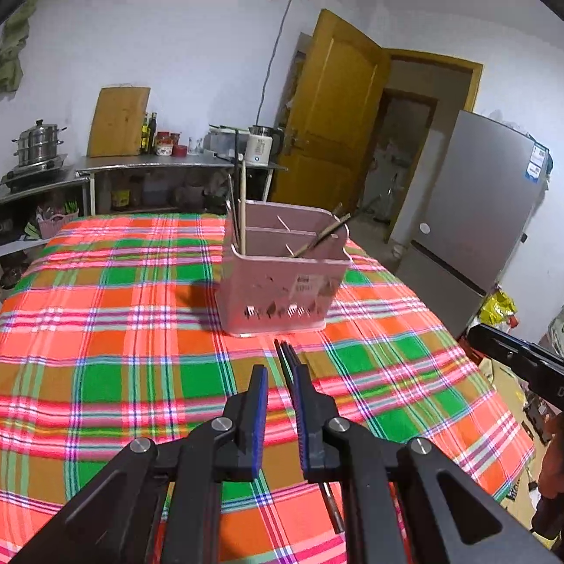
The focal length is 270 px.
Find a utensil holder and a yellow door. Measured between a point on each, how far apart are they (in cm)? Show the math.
Utensil holder: pixel (284, 278), depth ≈ 29.9 cm
Yellow door: pixel (330, 113), depth ≈ 149.7 cm
Offset in the image plane ≈ 133.7 cm
Depth offset = 149.7 − 29.9 = 119.8 cm
Straight-line distance = √(offset in the image plane² + depth offset²) = √(133.7² + 119.8²) = 179.5 cm
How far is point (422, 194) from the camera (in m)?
2.609
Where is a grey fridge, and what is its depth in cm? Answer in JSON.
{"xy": [473, 208], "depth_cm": 93.1}
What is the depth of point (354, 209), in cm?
347.0
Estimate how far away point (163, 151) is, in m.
1.255
